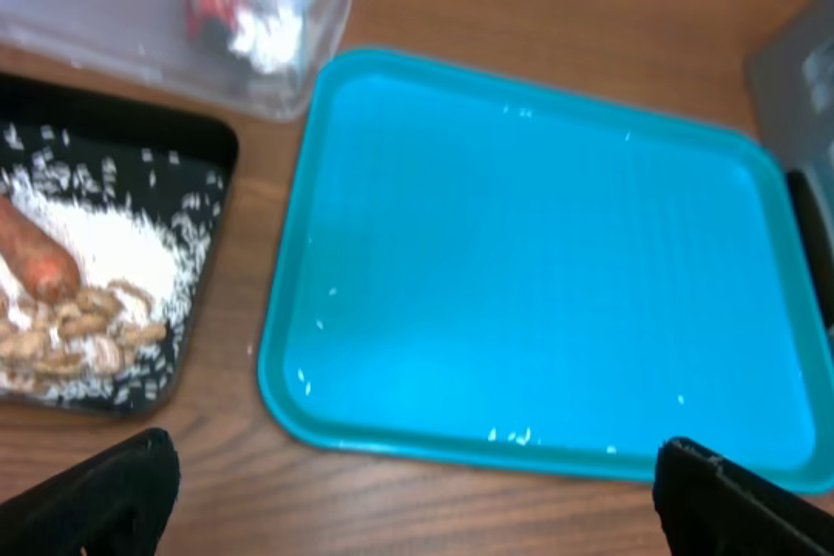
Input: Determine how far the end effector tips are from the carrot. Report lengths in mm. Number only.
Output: 269
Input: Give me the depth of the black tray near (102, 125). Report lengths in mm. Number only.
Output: 322
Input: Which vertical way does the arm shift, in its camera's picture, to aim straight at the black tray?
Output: up
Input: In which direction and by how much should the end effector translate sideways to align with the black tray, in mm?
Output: left: 204
